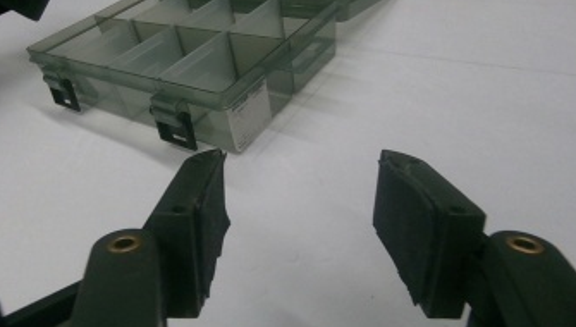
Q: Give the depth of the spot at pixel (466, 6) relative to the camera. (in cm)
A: 31.8 centimeters
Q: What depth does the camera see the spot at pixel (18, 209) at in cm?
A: 20.0 centimeters
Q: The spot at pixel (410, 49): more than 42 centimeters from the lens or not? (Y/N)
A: N
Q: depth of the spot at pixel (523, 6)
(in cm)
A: 30.5 centimeters
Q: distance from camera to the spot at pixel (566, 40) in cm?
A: 26.0 centimeters
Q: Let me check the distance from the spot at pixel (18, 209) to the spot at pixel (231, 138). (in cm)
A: 12.6 centimeters
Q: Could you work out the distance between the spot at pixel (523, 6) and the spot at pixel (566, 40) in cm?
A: 6.1 centimeters
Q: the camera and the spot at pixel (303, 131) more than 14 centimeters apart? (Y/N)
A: Y
